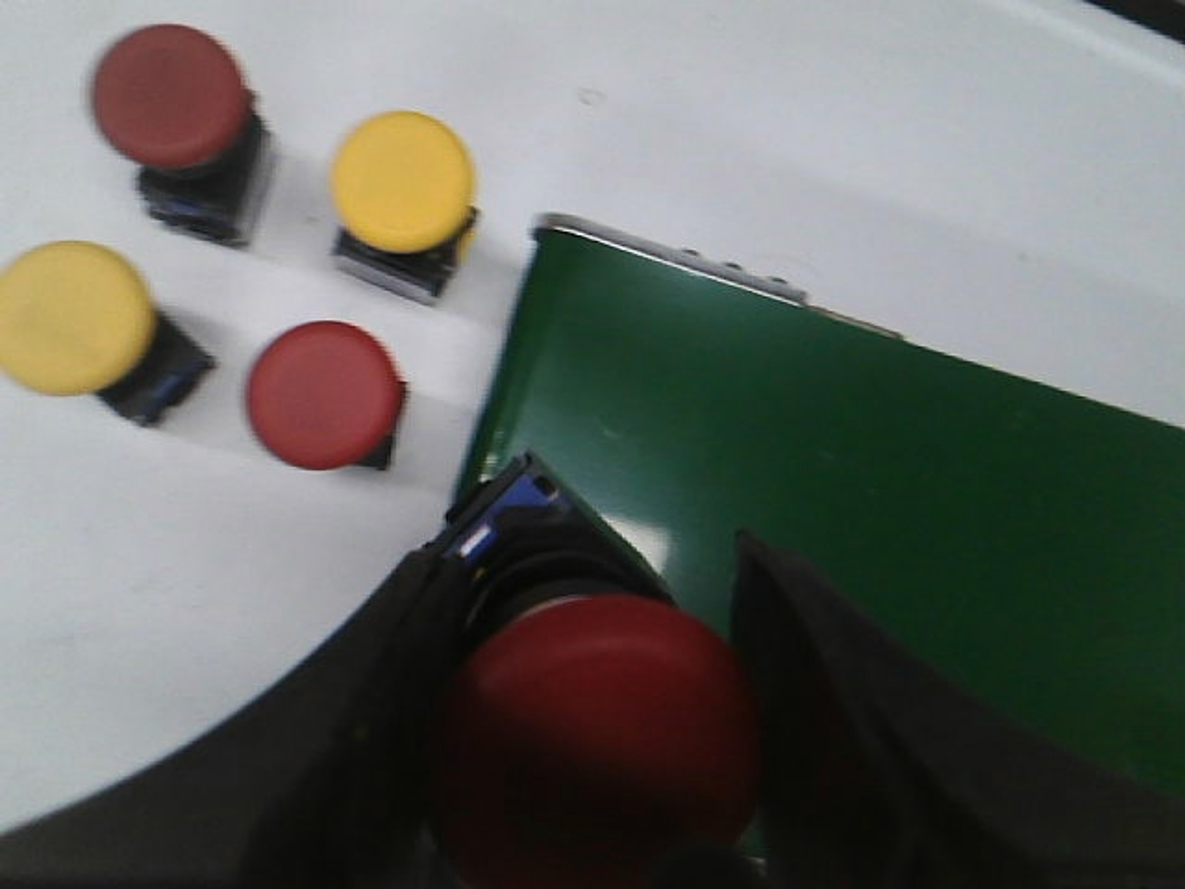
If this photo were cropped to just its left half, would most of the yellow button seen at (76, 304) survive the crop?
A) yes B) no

A

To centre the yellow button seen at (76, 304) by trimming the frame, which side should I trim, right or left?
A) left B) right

B

